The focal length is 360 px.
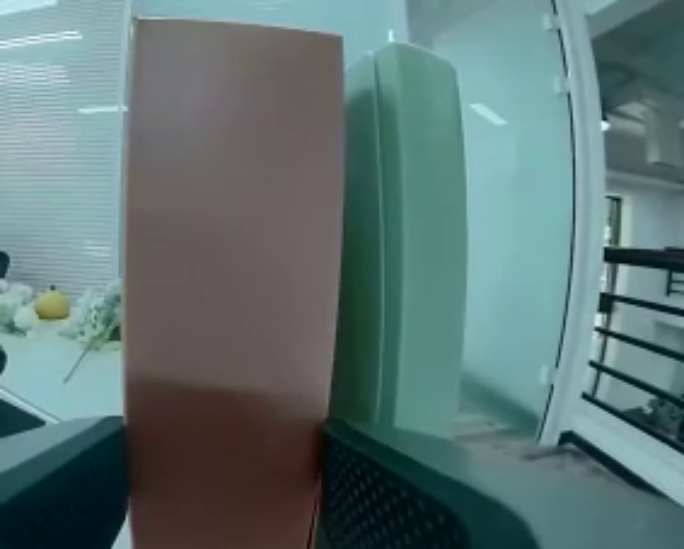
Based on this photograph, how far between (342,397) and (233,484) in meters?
0.044

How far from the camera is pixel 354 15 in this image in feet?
4.391

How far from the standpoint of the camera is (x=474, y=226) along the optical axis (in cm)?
223.3

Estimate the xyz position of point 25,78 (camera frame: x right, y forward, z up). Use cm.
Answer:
(-124.6, 99.1, 81.9)

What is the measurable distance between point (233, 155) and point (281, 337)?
0.152ft

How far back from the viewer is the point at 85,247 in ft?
3.819

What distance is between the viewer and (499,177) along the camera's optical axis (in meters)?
2.071

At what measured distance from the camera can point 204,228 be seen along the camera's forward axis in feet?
0.263

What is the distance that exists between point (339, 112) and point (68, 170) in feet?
4.896

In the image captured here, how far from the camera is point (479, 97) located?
5.675 feet

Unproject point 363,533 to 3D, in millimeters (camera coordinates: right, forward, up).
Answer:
(8, 80, -60)

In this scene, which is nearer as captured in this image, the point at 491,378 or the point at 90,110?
the point at 90,110

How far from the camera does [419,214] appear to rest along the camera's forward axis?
0.364 ft

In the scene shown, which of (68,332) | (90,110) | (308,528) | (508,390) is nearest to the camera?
(308,528)

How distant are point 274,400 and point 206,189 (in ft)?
0.185

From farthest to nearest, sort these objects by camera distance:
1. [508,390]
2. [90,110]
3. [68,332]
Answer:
[508,390]
[90,110]
[68,332]

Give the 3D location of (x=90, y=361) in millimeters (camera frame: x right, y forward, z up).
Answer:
(-447, 557, -173)

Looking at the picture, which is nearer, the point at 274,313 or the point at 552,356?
the point at 274,313

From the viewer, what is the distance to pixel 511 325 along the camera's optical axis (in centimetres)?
204.6

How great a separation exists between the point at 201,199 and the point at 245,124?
0.069 ft

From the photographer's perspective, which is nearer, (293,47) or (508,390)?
(293,47)

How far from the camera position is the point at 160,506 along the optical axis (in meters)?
0.087

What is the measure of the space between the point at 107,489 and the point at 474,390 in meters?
2.391
